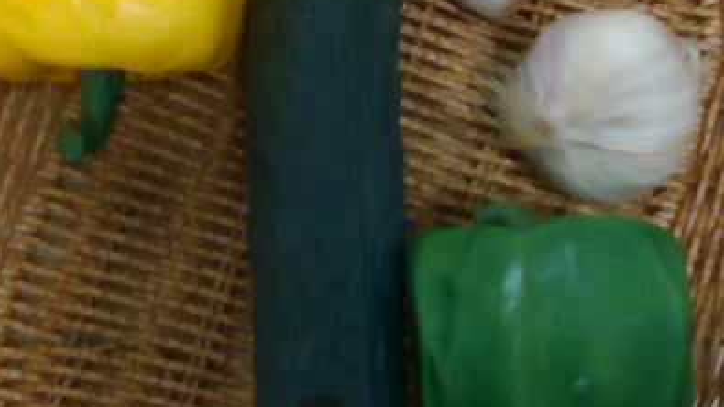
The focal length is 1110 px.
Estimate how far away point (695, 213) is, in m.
0.30
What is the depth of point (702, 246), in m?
0.30
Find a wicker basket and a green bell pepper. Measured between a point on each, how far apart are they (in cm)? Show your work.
Wicker basket: at (33, 343), depth ≈ 30.7 cm
Green bell pepper: at (556, 323), depth ≈ 23.5 cm
Gap across the image ≈ 13.4 cm
Depth gap = 30.7 - 23.5 = 7.2 cm
Straight-line distance = √(gap across the image² + depth gap²) = √(13.4² + 7.2²) = 15.2 cm
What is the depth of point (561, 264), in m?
0.24
